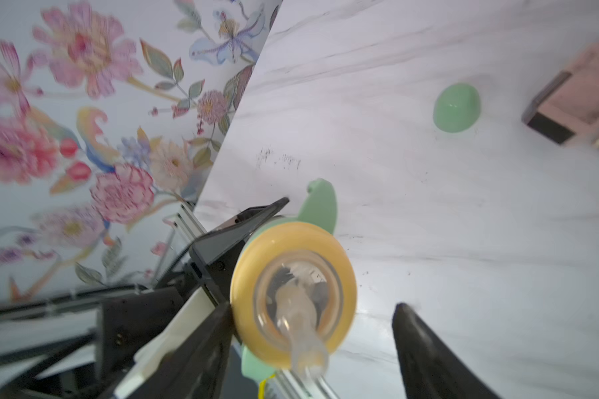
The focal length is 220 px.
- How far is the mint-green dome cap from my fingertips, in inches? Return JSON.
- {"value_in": 12.5}
